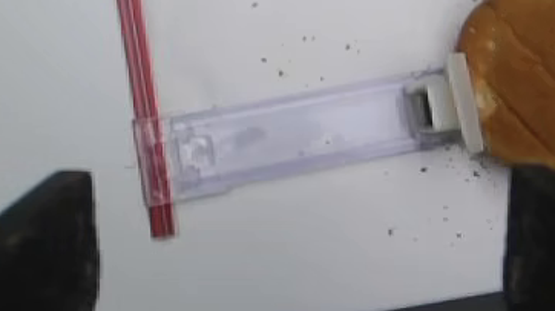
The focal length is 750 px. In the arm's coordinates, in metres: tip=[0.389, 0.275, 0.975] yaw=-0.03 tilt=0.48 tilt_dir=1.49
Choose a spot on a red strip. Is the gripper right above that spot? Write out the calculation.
Red strip: at (161, 193)
Going straight down, the gripper lands at: (283, 159)
Error right in the picture ≈ -0.054 m
Error up in the picture ≈ -0.014 m
Picture right, in the arm's axes = (cos(yaw), sin(yaw)) = (cos(-0.03), sin(-0.03)) = (1.000, -0.030)
Picture up, in the arm's axes = (-sin(yaw), cos(yaw)) = (0.030, 1.000)
Move = error right * picture right + error up * picture up = -0.054 * (1.000, -0.030) + (-0.014) * (0.030, 1.000) = (-0.054, -0.012) m
Target = tip + move = (0.389, 0.275) + (-0.054, -0.012) = (0.335, 0.263) m
Length of the move = sqrt((-0.054)^2 + (-0.012)^2) = 0.055 m
Lined up (within 0.02 m)? 0.055 >= 0.02, so no
